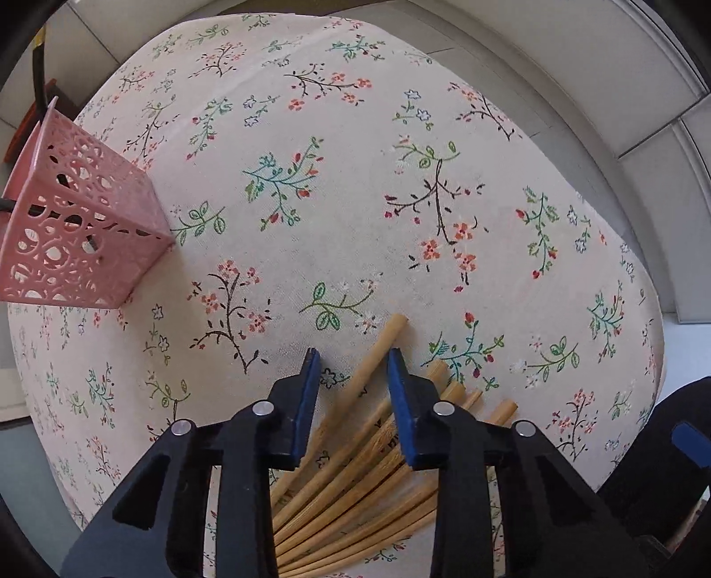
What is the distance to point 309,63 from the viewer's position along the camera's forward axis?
143 mm

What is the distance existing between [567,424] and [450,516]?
5.58 inches

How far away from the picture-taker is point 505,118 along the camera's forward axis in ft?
0.450

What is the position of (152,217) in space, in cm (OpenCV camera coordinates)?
(-11.2, -4.0, 11.7)

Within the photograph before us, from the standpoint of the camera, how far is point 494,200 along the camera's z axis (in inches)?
5.13

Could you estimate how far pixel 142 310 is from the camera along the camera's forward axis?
13.0 centimetres

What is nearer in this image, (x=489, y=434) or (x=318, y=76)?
(x=489, y=434)

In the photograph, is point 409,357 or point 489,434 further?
point 409,357

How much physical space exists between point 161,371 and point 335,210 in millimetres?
136

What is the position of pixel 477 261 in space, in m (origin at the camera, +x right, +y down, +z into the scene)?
(0.061, -0.015, 0.128)

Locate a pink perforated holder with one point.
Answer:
(67, 231)

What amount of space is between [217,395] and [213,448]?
0.068m

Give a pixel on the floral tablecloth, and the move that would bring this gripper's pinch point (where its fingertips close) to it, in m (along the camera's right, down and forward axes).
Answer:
(356, 200), offset (0.001, -0.079, 0.001)

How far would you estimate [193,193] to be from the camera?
135 mm

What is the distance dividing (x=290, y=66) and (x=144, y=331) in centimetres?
20.2

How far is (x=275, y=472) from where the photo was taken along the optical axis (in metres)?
0.121

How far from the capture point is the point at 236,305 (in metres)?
0.129

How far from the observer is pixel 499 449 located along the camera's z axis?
0.207ft

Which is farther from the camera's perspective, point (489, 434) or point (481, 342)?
point (481, 342)
